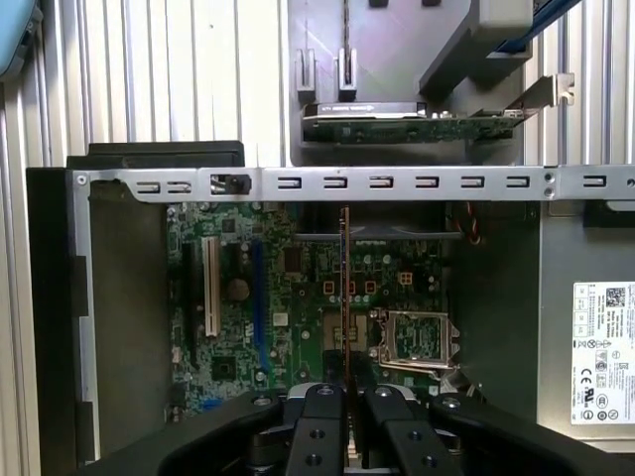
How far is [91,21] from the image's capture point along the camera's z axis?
1.148ft

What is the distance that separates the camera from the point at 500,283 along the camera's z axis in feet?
0.828

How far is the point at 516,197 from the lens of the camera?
0.189 m

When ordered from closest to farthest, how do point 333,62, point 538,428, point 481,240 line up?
point 538,428, point 481,240, point 333,62

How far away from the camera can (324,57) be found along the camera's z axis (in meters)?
0.345

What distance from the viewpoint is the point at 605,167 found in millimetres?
189

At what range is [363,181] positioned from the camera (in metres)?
0.189

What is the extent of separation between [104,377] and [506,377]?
9.55 inches

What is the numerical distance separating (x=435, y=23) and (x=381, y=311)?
0.851ft

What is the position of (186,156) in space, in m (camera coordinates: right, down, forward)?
(-0.070, -0.046, 0.207)

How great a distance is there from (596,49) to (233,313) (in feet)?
1.335

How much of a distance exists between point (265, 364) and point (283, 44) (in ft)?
0.949

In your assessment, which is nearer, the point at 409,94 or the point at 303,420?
the point at 303,420

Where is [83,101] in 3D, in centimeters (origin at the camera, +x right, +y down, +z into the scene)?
(-21.4, -12.8, 35.4)

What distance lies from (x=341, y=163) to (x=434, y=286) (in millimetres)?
137

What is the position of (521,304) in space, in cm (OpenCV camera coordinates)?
(11.8, 3.7, 22.7)

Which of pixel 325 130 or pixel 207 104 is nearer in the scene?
pixel 325 130

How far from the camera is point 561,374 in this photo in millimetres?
210

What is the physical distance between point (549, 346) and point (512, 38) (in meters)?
0.174

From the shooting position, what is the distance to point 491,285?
0.874ft

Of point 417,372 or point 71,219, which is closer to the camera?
point 71,219

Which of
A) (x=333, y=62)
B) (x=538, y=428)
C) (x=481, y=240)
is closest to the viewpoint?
(x=538, y=428)

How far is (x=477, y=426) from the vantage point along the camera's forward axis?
0.098m
